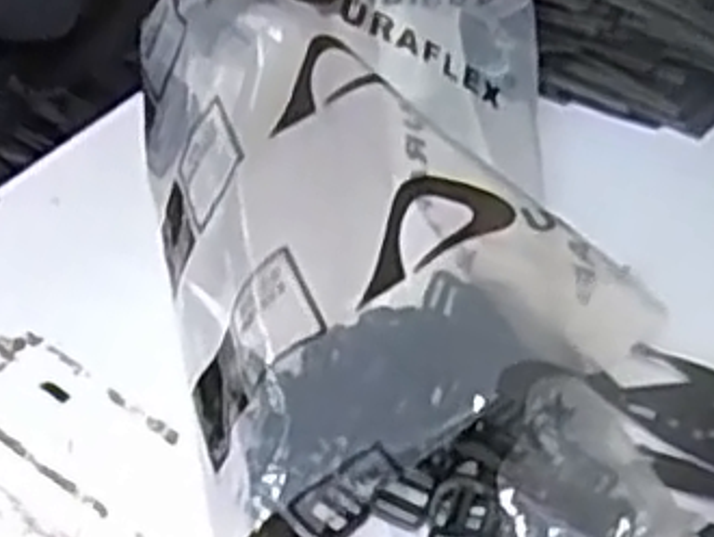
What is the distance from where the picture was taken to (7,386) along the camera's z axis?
642 millimetres

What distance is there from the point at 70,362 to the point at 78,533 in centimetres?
10.6

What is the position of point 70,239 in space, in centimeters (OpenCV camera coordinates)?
(-16.5, -1.7, 71.8)

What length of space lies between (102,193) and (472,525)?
12.28 inches

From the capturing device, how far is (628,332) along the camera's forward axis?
2.035 ft

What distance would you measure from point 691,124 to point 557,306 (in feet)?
0.62

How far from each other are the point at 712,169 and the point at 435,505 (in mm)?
282

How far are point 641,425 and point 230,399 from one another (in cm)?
20.2

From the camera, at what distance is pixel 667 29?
70.6cm

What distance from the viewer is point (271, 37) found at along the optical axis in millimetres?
585

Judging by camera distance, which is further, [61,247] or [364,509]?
[61,247]

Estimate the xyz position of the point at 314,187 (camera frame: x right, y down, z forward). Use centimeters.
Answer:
(-2.1, -4.0, 62.7)

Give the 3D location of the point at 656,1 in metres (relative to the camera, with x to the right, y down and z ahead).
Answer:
(0.161, -0.143, 0.693)

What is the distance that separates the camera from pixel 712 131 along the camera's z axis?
75.3 cm

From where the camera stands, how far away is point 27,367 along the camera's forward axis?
647 millimetres

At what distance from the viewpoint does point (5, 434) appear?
620mm

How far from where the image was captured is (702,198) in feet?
2.33

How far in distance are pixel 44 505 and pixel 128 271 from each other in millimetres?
166

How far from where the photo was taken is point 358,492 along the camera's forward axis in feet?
1.87
